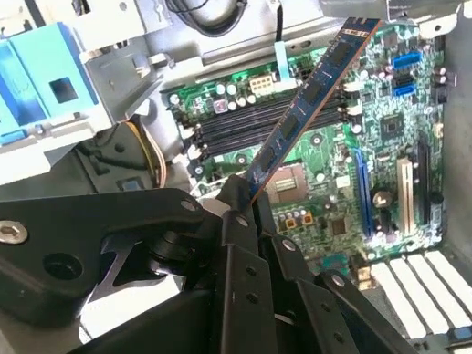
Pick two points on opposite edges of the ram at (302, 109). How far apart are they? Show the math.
Actual size ≈ 7.7 cm
Edges: (250, 186), (366, 18)
Size in pixels = √((366 - 250)² + (186 - 18)²) = 204 px
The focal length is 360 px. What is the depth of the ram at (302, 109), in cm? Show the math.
Distance from the camera = focal length × actual size / size in pixels = 360 × 7.7 / 204 = 13.6 cm
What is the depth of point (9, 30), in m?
0.170
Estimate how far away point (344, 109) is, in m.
0.326
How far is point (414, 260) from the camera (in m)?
0.409
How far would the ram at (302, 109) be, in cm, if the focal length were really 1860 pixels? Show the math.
Distance from the camera = focal length × actual size / size in pixels = 1860 × 7.7 / 204 = 70.2 cm
